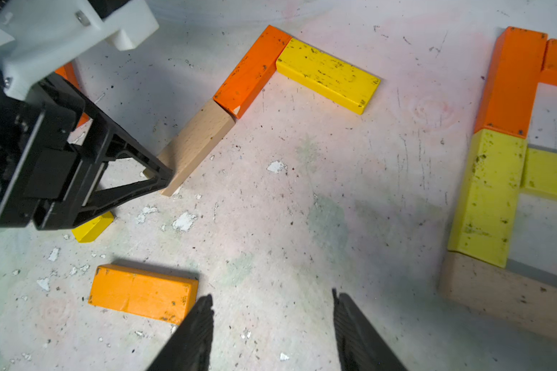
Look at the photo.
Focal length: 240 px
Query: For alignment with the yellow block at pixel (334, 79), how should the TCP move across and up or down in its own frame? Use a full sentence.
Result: The in-plane displacement from the gripper axis to the yellow block at pixel (334, 79) amounts to 5.7 cm right and 5.7 cm up.
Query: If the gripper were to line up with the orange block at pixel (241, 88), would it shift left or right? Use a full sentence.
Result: Compared with the jaws, the orange block at pixel (241, 88) is off to the left.
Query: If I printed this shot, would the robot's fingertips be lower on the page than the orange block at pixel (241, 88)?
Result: Yes.
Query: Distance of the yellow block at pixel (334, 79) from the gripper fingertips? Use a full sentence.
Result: The gap between the jaw tips and the yellow block at pixel (334, 79) is about 17.9 cm.
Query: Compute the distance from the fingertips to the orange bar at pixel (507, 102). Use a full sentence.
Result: The Euclidean distance from the gripper fingertips to the orange bar at pixel (507, 102) is 22.5 cm.
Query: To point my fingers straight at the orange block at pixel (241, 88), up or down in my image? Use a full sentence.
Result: To be aimed dead at the orange block at pixel (241, 88), I should move in my camera view up.
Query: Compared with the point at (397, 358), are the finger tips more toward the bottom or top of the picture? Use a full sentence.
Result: The finger tips are closer to the top edge than the point at (397, 358).
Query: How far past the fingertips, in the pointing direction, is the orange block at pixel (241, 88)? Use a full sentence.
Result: Counting only the direction the gripper points, the orange block at pixel (241, 88) is ahead of the jaw tips by 16.9 cm.
